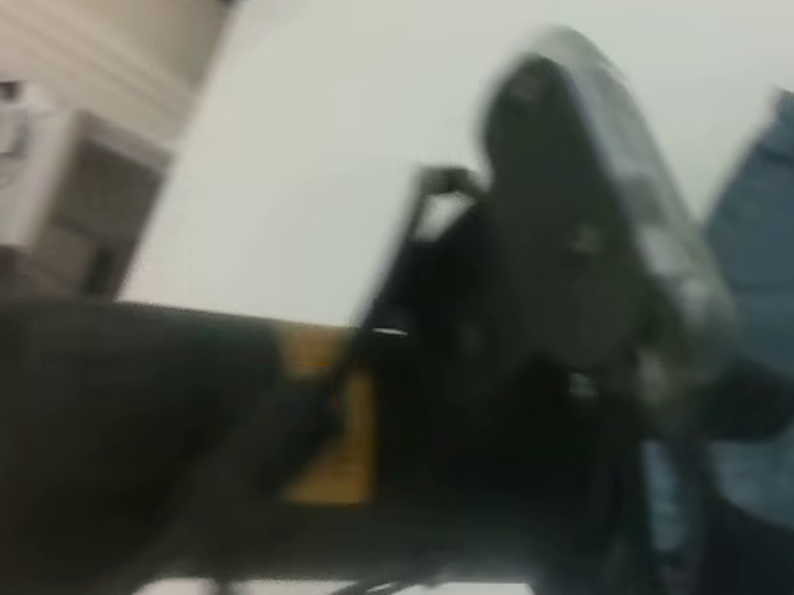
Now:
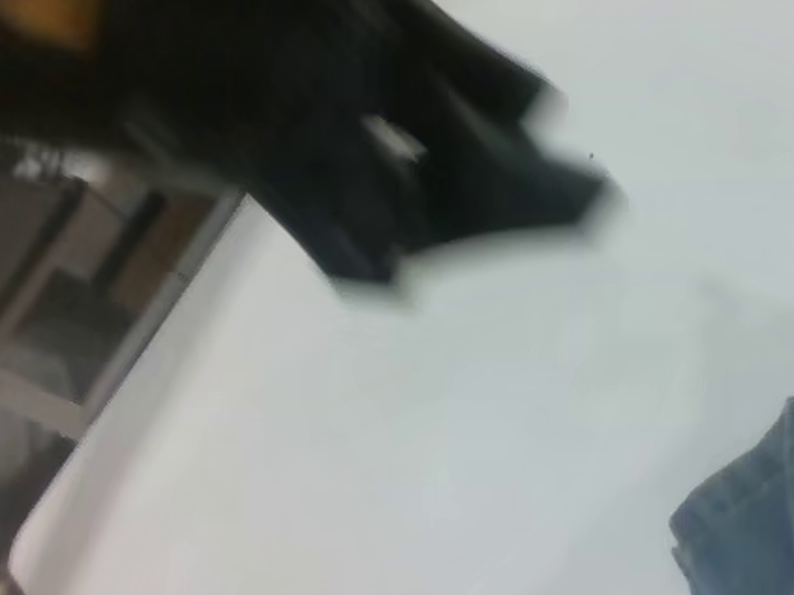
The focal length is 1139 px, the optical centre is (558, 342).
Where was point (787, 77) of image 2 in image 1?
[613, 18]
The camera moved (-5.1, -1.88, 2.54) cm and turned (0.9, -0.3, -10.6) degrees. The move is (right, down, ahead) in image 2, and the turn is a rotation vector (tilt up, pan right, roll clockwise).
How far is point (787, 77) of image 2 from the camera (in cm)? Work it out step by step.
Match in image 1: (613, 18)
Lens distortion: small
Without the rotation = (613, 18) rotated by (-0.9, 0.3, 10.6) degrees = (675, 53)
Parallax in x = 675 - 787 = -112 px
Pixels from centre = 675 - 558 = 117 px
Depth = (focal length · move right - pixels from centre · move ahead) / parallax = (1139 · (-5.1) - 117 · 2.54) / (-112) = (-5808.9 - 297.18) / (-112) = -6106.08 / (-112) = 54.5 cm
